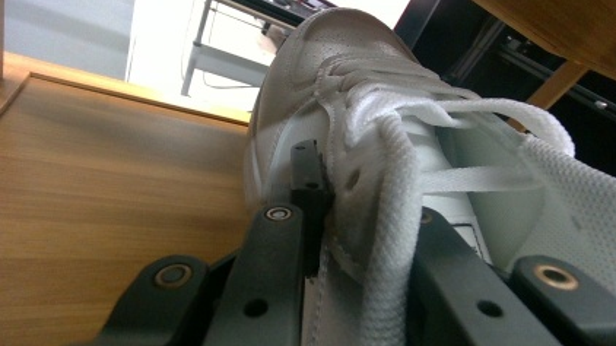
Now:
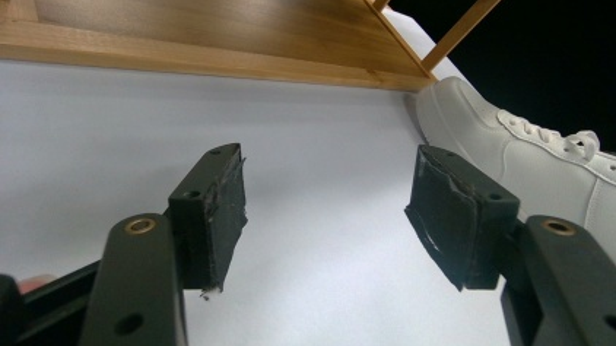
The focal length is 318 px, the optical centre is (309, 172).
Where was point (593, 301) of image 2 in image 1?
on the gripper
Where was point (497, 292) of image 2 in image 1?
out of view
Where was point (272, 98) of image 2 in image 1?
out of view
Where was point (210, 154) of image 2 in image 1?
on the gripper
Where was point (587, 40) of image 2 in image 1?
out of view
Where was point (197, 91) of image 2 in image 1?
out of view
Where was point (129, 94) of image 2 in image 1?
out of view
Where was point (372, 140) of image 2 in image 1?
out of view
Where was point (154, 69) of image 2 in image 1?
out of view
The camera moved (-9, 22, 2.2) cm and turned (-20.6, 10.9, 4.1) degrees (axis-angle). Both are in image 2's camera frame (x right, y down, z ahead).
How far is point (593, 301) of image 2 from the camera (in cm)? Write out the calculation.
Same point in image 1: it moves with the camera, so can't triangulate
Depth ~ 5.2 cm
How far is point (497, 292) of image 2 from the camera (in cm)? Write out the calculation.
Same point in image 1: out of view, so can't triangulate
Depth ~ 25.6 cm
